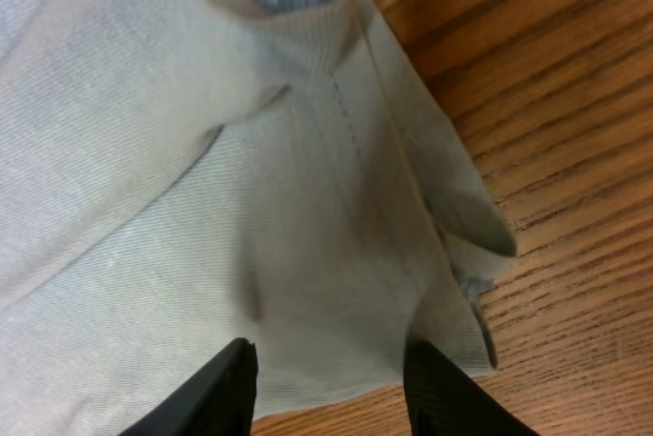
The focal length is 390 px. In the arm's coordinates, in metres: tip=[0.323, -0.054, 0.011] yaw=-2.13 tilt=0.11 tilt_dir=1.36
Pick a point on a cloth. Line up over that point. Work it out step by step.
Cloth: pixel (215, 189)
Spot straight below the gripper: (334, 315)
Error right in the picture ≈ -0.030 m
Error up in the picture ≈ 0.035 m
Picture right, in the arm's axes = (cos(yaw), sin(yaw)) = (cos(-2.13), sin(-2.13)) = (-0.531, -0.848)
Picture up, in the arm's axes = (-sin(yaw), cos(yaw)) = (0.848, -0.531)
Move = error right × picture right + error up × picture up = -0.030 × (-0.531, -0.848) + 0.035 × (0.848, -0.531) = (0.046, 0.007) m
Target = tip + move = (0.323, -0.054) + (0.046, 0.007) = (0.369, -0.047) m
Distance to move = √(0.046² + 0.007²) = 0.047 m
Lined up before moving (within 0.02 m)? 0.047 ≥ 0.02, so no
